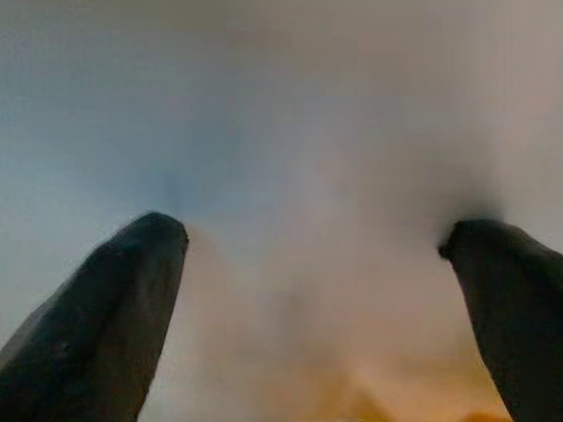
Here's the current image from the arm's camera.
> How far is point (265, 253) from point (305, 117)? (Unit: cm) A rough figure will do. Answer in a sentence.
The 3D distance between point (265, 253) and point (305, 117) comes to 4 cm.
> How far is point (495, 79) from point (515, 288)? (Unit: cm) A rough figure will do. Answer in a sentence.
The 3D distance between point (495, 79) and point (515, 288) comes to 4 cm.
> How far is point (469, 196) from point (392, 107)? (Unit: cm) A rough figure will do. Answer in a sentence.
The 3D distance between point (469, 196) and point (392, 107) comes to 3 cm.
